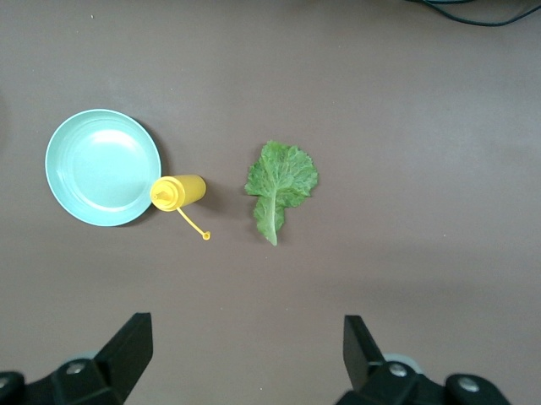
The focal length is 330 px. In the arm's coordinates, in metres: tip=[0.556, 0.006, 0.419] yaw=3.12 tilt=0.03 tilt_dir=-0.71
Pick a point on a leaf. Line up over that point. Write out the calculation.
Leaf: pixel (282, 177)
Spot straight below the gripper: (269, 216)
Gap right in the picture ≈ 0.024 m
Gap up in the picture ≈ 0.066 m
Picture right, in the arm's axes = (cos(yaw), sin(yaw)) = (cos(3.12), sin(3.12)) = (-1.000, 0.022)
Picture up, in the arm's axes = (-sin(yaw), cos(yaw)) = (-0.022, -1.000)
Move = gap right × picture right + gap up × picture up = 0.024 × (-1.000, 0.022) + 0.066 × (-0.022, -1.000) = (-0.025, -0.065) m
Goal = tip + move = (0.556, 0.006) + (-0.025, -0.065) = (0.531, -0.059) m
Distance to move = √((-0.025)² + (-0.065)²) = 0.070 m
Lined up to begin with (within 0.02 m)? 0.070 ≥ 0.02, so no
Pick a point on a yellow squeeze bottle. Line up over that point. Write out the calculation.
Yellow squeeze bottle: pixel (172, 191)
Spot straight below the gripper: (269, 216)
Gap right in the picture ≈ -0.122 m
Gap up in the picture ≈ 0.051 m
Picture right, in the arm's axes = (cos(yaw), sin(yaw)) = (cos(3.12), sin(3.12)) = (-1.000, 0.022)
Picture up, in the arm's axes = (-sin(yaw), cos(yaw)) = (-0.022, -1.000)
Move = gap right × picture right + gap up × picture up = -0.122 × (-1.000, 0.022) + 0.051 × (-0.022, -1.000) = (0.121, -0.054) m
Goal = tip + move = (0.556, 0.006) + (0.121, -0.054) = (0.677, -0.048) m
Distance to move = √(0.121² + (-0.054)²) = 0.133 m
Lined up to begin with (within 0.02 m)? 0.133 ≥ 0.02, so no
